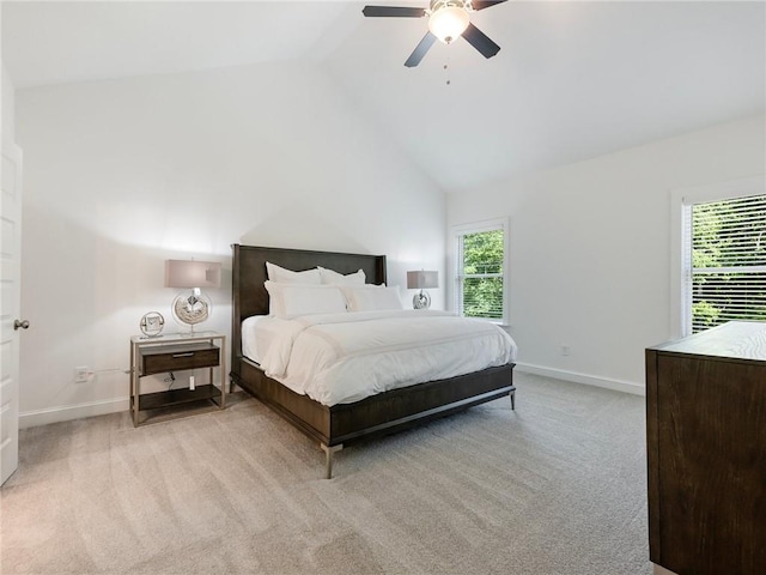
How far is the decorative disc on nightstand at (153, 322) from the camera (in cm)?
341.8
